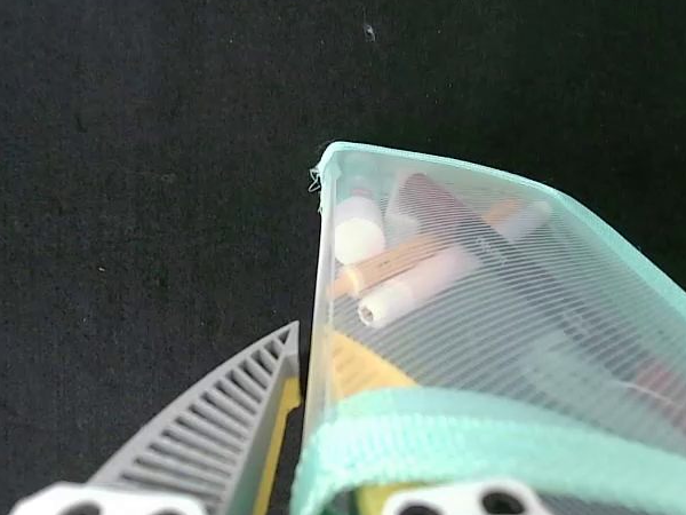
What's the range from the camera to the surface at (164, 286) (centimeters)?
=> 24cm.
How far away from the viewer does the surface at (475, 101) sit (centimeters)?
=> 22cm.
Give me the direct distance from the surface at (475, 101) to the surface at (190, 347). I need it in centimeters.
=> 17cm.
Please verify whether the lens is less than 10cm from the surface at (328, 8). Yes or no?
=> No.
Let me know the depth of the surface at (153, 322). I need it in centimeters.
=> 25cm.
